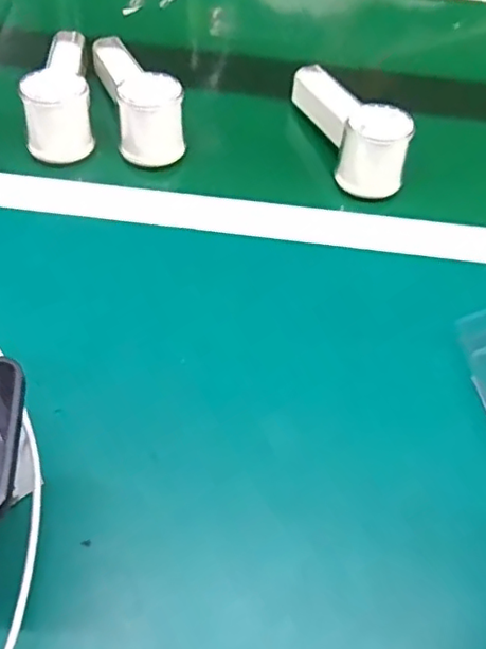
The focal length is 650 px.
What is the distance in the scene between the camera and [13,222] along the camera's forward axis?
50.9cm

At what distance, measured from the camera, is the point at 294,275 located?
50.2 cm

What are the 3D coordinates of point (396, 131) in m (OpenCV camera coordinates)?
(0.125, -0.157, 0.550)

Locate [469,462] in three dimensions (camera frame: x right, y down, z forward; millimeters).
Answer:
(153, 93, 441)

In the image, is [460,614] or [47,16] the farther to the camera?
[47,16]

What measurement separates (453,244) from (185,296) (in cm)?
22.4

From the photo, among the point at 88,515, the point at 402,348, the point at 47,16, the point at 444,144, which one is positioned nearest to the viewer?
the point at 88,515

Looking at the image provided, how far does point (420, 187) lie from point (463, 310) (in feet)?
0.97

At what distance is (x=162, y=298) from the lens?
1.631ft

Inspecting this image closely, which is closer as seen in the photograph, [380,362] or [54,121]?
[380,362]

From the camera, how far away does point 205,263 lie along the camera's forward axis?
0.51m

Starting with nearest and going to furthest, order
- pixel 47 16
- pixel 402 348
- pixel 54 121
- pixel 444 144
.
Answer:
pixel 402 348 → pixel 54 121 → pixel 444 144 → pixel 47 16

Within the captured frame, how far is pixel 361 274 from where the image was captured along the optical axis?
499mm

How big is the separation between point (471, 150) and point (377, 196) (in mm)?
186

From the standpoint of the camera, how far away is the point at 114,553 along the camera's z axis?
368mm

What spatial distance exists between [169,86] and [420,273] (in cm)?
25.8

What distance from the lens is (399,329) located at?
47.7 centimetres

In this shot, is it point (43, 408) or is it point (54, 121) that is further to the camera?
point (54, 121)

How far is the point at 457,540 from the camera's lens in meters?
0.42

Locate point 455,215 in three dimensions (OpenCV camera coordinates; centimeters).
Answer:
(23.3, -11.9, 73.2)

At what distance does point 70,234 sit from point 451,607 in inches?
14.77

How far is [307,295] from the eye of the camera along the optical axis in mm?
497

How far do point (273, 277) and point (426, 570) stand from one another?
23.2cm
